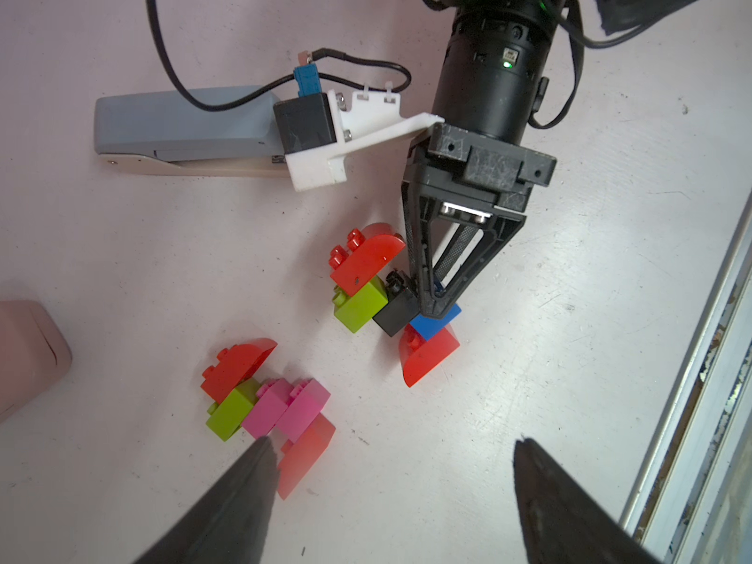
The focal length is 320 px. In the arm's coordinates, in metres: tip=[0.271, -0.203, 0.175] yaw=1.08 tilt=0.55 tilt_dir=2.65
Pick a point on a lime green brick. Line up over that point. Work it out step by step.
Lime green brick: pixel (356, 308)
Going straight down, the gripper lands at: (390, 362)
Gap right in the picture ~ -0.022 m
Gap up in the picture ~ 0.041 m
Picture right, in the arm's axes = (cos(yaw), sin(yaw)) = (cos(1.08), sin(1.08)) = (0.471, 0.882)
Picture up, in the arm's axes = (-sin(yaw), cos(yaw)) = (-0.882, 0.471)
Move = gap right * picture right + gap up * picture up = -0.022 * (0.471, 0.882) + 0.041 * (-0.882, 0.471) = (-0.047, 0.000) m
Goal = tip + move = (0.271, -0.203) + (-0.047, 0.000) = (0.224, -0.203) m
Length of the move = sqrt((-0.047)**2 + 0.000**2) = 0.047 m
Already lined up (within 0.02 m)? 0.047 >= 0.02, so no
